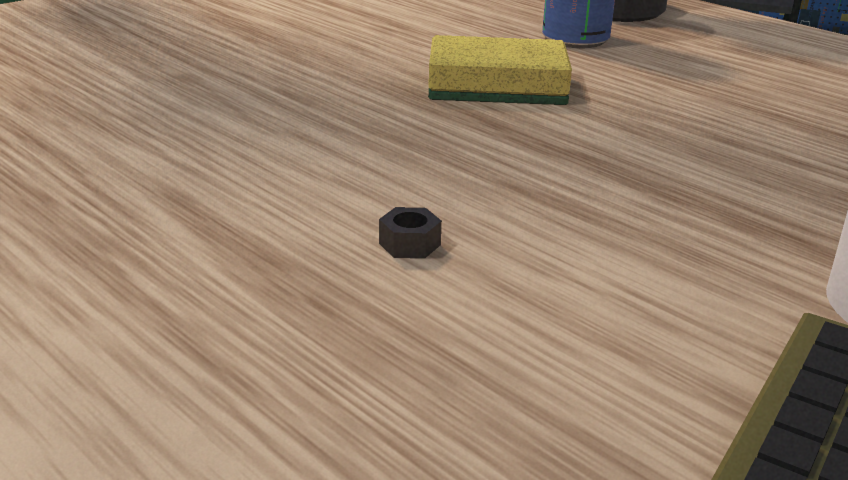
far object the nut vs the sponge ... sponge
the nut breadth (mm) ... 29
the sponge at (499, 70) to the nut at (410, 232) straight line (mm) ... 211
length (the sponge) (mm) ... 91
